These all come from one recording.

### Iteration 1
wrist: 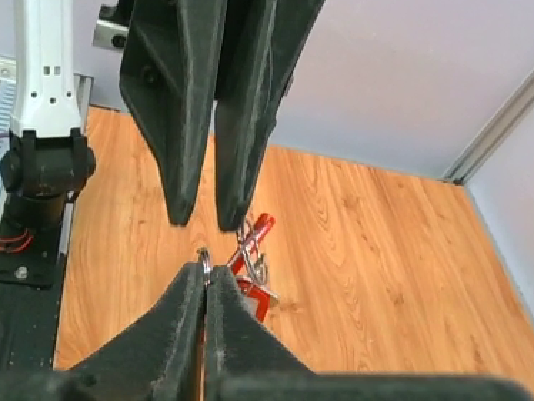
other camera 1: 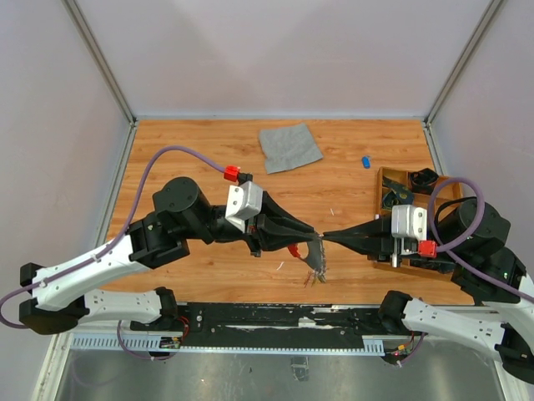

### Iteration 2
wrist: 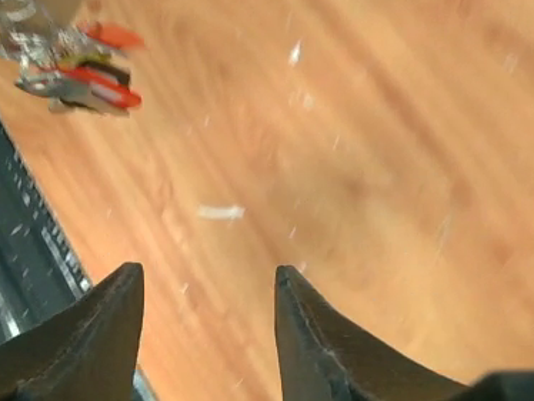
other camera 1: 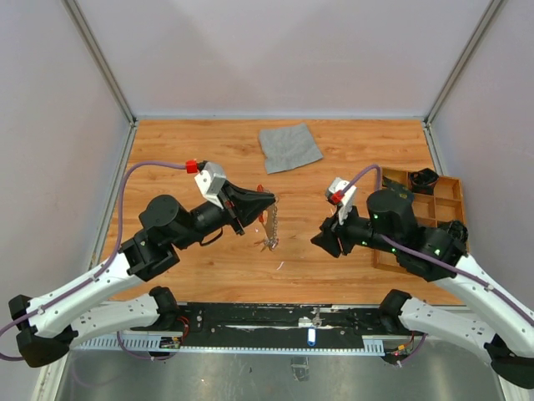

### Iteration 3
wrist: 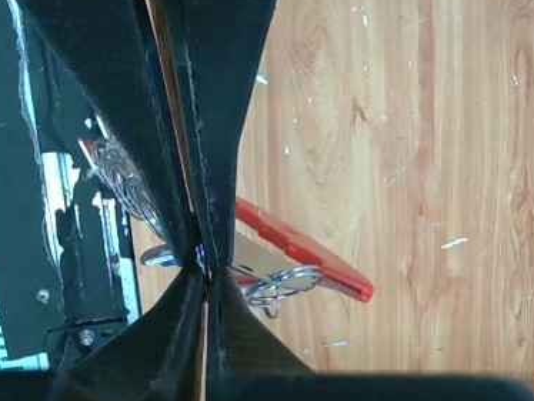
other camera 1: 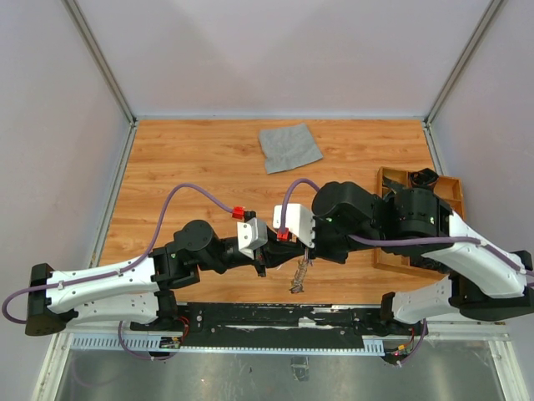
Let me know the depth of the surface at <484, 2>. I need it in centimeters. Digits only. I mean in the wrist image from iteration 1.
87.5
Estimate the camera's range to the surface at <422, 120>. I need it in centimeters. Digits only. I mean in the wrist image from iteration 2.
42.0
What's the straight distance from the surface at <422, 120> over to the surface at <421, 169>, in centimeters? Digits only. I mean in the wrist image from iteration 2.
3.7
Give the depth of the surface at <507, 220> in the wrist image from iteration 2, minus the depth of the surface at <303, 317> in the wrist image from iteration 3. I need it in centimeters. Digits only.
-11.1
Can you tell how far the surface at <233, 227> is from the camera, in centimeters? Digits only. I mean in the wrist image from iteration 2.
40.8
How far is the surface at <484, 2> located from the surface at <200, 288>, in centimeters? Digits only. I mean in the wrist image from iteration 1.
88.9
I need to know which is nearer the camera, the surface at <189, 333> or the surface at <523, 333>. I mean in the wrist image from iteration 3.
surface at <189, 333>
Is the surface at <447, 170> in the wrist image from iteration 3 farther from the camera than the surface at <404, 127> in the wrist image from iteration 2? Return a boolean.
true
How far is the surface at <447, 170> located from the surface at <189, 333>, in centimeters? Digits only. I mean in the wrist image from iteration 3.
45.7
